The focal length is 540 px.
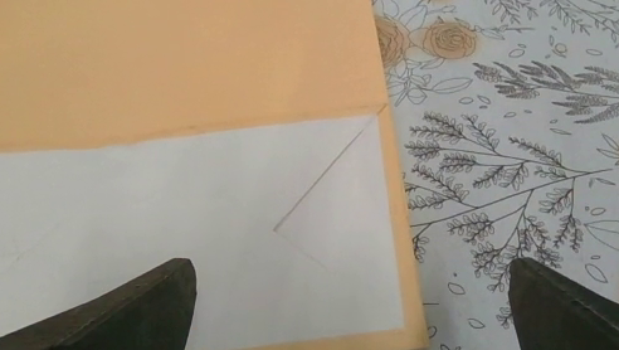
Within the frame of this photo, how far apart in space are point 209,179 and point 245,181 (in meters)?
0.02

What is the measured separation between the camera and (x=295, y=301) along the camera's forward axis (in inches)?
8.08

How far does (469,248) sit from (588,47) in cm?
13.3

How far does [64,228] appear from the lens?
0.23m

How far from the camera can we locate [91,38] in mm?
288

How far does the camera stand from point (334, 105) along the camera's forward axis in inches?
9.91

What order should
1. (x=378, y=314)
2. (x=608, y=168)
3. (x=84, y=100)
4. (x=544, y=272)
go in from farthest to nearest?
1. (x=84, y=100)
2. (x=608, y=168)
3. (x=378, y=314)
4. (x=544, y=272)

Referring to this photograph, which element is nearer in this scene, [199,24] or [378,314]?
[378,314]

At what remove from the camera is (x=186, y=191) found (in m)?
0.23

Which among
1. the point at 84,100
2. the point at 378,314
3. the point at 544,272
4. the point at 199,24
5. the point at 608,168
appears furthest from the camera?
the point at 199,24

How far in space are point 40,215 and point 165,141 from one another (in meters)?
0.06

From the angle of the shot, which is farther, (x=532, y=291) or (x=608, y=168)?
(x=608, y=168)

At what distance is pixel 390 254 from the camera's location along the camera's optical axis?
20.9cm

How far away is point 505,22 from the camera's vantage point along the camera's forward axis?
279mm

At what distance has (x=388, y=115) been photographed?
245 millimetres

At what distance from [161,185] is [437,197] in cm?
11.8

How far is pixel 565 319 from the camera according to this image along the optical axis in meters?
0.10

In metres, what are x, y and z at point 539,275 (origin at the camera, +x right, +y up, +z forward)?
(0.054, -0.023, 0.121)

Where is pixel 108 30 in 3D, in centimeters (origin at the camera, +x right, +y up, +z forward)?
(-10.2, 7.3, 28.9)

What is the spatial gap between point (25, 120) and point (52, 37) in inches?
2.06

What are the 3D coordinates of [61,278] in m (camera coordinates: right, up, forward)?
(-0.096, -0.041, 0.219)

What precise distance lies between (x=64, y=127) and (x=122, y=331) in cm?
17.8

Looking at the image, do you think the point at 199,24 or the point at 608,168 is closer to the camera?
the point at 608,168
